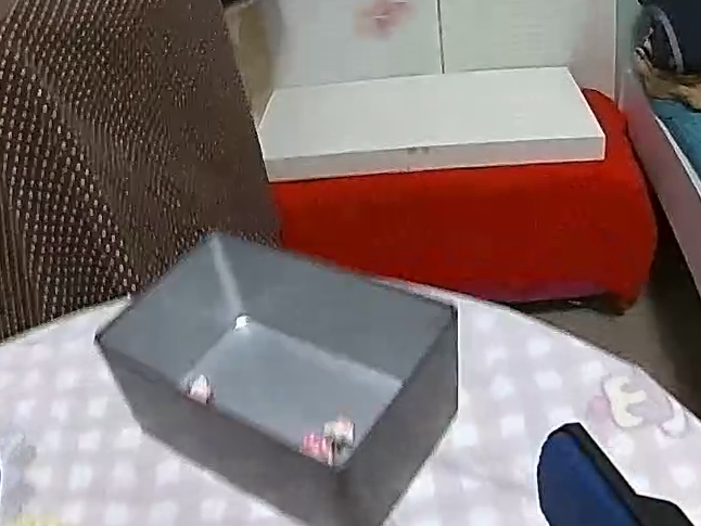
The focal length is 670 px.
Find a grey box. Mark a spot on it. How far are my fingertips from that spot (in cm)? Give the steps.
Where the fingertips would meet: at (271, 427), depth ≈ 12.9 cm
Grey box: at (294, 341), depth ≈ 37.2 cm
Ahead = object depth - fingertip depth = 37.2 - 12.9 = 24.3 cm
Right of the fingertips ≈ 1.5 cm
Down from the fingertips ≈ 1.9 cm
Total distance = sqrt(ahead^2 + right^2 + down^2) = sqrt(24.3^2 + 1.5^2 + 1.9^2) = 24.4 cm
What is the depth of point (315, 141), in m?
1.199
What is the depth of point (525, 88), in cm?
121.7
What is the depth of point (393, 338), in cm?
31.4
